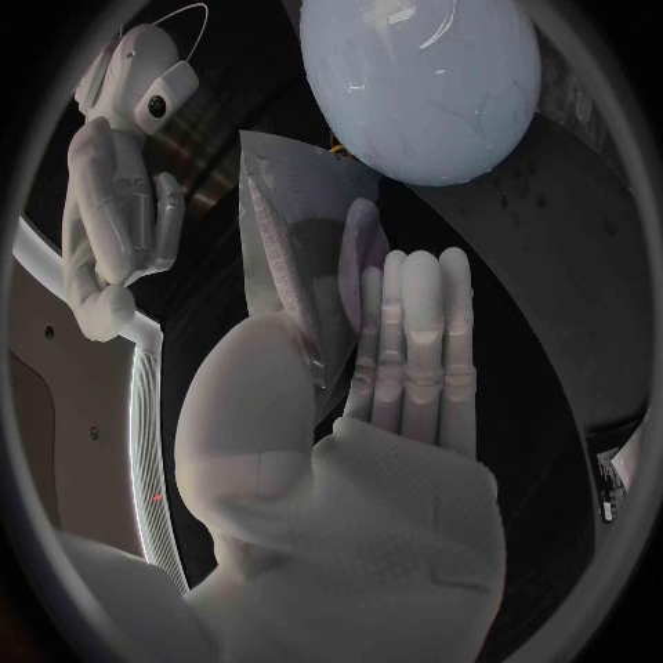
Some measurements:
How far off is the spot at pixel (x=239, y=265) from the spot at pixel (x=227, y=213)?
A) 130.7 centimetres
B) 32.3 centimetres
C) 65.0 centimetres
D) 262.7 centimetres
B

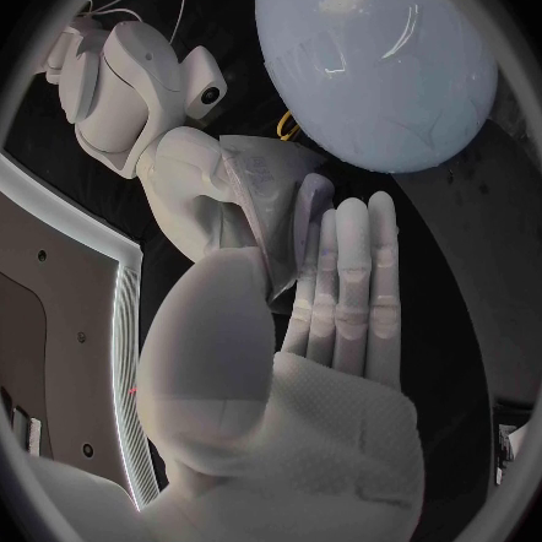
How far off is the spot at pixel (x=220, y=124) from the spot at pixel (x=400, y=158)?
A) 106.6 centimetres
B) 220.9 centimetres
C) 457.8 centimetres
A

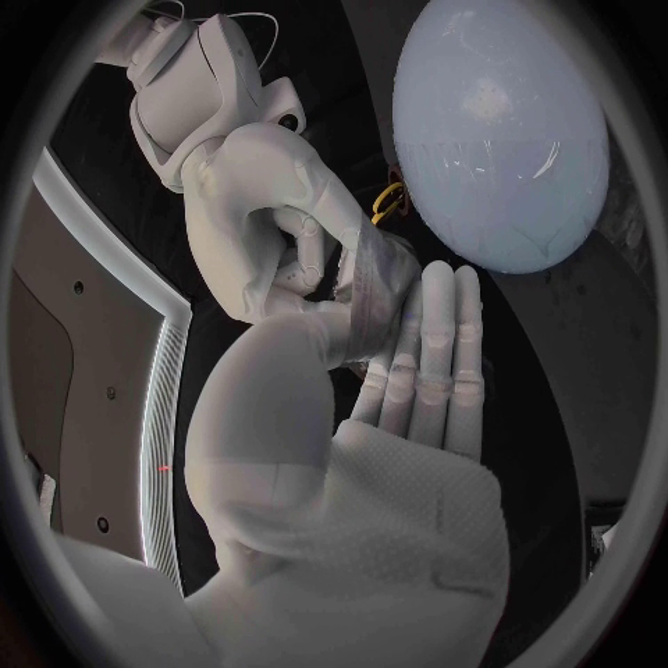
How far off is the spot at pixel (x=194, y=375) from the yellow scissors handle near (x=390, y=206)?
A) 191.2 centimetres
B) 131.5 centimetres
B

